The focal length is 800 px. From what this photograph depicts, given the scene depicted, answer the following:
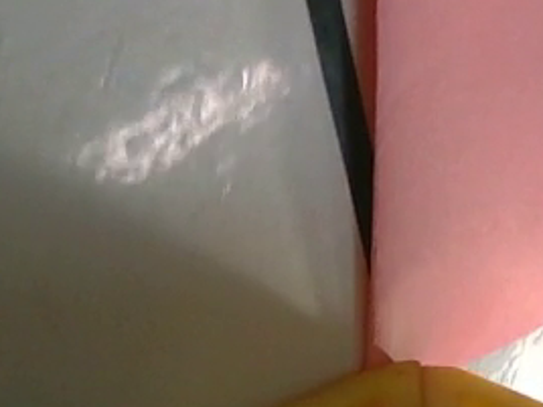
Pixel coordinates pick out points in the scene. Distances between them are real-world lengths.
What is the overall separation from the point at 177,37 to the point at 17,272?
2.1 centimetres

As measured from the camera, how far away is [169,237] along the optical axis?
0.225 ft

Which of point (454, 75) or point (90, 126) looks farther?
point (454, 75)

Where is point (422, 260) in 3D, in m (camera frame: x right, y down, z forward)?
(0.017, 0.006, 0.091)

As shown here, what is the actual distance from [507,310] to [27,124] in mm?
71

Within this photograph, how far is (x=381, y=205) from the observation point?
8.4 centimetres

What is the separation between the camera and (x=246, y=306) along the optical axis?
3.01 inches

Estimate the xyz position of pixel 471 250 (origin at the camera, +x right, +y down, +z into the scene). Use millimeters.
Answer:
(24, 6, 97)

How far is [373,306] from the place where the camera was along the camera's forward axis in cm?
8.8

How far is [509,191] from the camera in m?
0.098

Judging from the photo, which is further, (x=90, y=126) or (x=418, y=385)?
(x=418, y=385)

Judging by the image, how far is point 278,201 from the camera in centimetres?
7.5

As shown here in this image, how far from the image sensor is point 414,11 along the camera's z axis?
7.8 cm

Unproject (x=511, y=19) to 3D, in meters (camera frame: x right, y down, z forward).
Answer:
(0.027, -0.021, 0.088)

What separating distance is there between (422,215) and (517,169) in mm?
18

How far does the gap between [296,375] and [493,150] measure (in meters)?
0.035

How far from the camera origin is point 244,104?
0.226 feet

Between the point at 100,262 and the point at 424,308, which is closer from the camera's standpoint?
the point at 100,262

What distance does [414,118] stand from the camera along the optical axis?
83 millimetres
